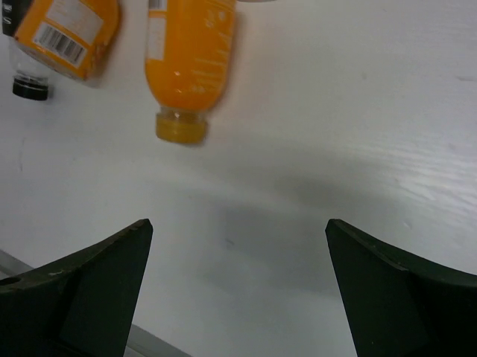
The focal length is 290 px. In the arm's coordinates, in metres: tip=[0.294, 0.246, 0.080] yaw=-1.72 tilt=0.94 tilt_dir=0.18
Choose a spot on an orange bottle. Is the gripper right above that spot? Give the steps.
Orange bottle: pixel (190, 52)
Spot straight below the gripper: (286, 213)
Gap right in the image ~ -0.048 m
Gap up in the image ~ 0.112 m
Image right, in the arm's axes = (cos(yaw), sin(yaw)) = (cos(-1.72), sin(-1.72)) = (-0.149, -0.989)
Image up, in the arm's axes = (-sin(yaw), cos(yaw)) = (0.989, -0.149)
Move = gap right * image right + gap up * image up = -0.048 * (-0.149, -0.989) + 0.112 * (0.989, -0.149) = (0.118, 0.031) m
Target = tip + move = (0.294, 0.246) + (0.118, 0.031) = (0.412, 0.277) m
Length of the move = sqrt(0.118**2 + 0.031**2) = 0.122 m
Lined up (within 0.02 m)? 0.122 >= 0.02, so no
